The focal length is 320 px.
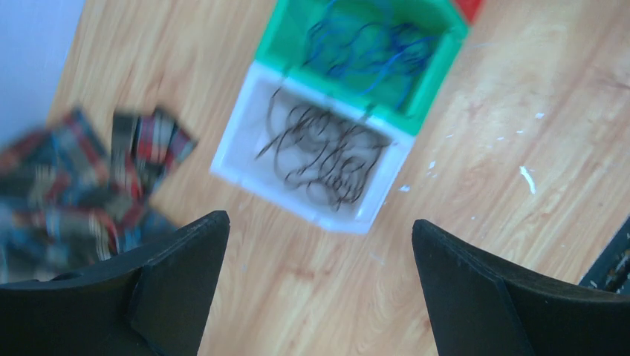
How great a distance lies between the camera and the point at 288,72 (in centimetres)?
30.8

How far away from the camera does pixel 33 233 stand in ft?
1.40

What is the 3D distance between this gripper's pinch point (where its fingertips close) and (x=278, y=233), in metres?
0.28

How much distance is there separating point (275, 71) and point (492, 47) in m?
0.24

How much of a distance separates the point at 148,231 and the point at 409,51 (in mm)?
393

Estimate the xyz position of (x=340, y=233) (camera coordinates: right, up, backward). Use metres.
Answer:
(0.025, -0.065, -0.401)

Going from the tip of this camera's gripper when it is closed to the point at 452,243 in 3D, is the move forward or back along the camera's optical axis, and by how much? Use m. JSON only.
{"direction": "back", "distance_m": 0.042}

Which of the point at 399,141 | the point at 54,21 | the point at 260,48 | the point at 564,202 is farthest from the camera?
the point at 54,21

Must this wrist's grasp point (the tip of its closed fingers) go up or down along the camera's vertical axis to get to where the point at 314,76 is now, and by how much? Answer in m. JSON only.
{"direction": "up", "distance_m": 0.119}

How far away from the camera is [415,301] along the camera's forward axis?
1.304ft

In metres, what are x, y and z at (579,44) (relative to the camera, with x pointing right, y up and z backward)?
(0.275, 0.146, -0.336)

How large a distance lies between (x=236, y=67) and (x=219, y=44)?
35mm

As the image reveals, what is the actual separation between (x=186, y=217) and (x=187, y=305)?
1.157ft

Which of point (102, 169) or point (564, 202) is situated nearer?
point (564, 202)

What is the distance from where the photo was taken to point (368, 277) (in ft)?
1.32

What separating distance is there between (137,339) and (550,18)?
1.454 feet

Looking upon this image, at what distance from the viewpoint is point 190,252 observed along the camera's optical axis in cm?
10.8

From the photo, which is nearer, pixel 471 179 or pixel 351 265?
pixel 471 179

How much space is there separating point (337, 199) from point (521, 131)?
0.22 metres

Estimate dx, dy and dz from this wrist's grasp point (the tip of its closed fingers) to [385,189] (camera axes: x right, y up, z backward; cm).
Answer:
(7.2, 1.0, -20.3)

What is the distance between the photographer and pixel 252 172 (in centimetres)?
35.4

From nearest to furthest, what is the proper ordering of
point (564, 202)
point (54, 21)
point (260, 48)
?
point (260, 48) < point (564, 202) < point (54, 21)

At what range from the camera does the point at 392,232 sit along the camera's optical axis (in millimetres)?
392

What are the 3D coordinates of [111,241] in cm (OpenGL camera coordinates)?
(-27.1, -7.8, -41.2)

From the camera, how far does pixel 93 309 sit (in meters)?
0.06

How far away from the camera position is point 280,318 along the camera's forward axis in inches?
16.88
